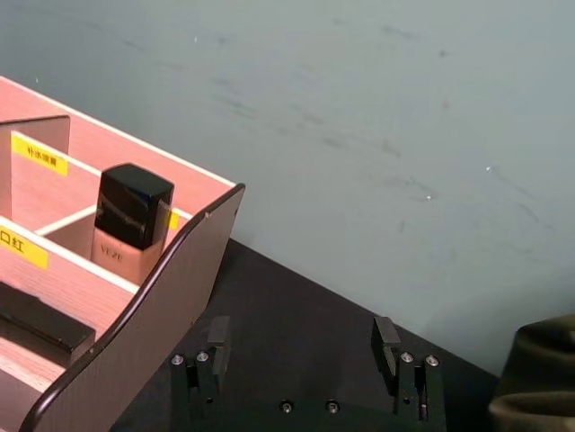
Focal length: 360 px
Prompt: How far is point (x=496, y=213) from where the picture was taken in inches? Answer in JSON.
Response: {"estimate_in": 14.5}

Prompt: How far is point (x=22, y=261) from where the picture was taken in inches? Answer in JSON.
Response: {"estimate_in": 8.2}

Prompt: How far is point (x=477, y=411) from where the picture was taken in inches? Answer in JSON.
Response: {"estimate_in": 13.9}

Prompt: How far is point (x=397, y=231) from where the picture was taken in inches? Answer in JSON.
Response: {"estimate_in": 16.0}

Prompt: How far is point (x=502, y=120) from where the picture was taken in inches? Answer in JSON.
Response: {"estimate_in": 13.2}

Prompt: How far is point (x=80, y=81) from where the picture was taken in inches? Answer in JSON.
Response: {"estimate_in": 18.9}

Prompt: I want to know how far point (x=122, y=256) is from the camera. [inches] Answer in JSON.
Response: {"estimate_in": 8.9}

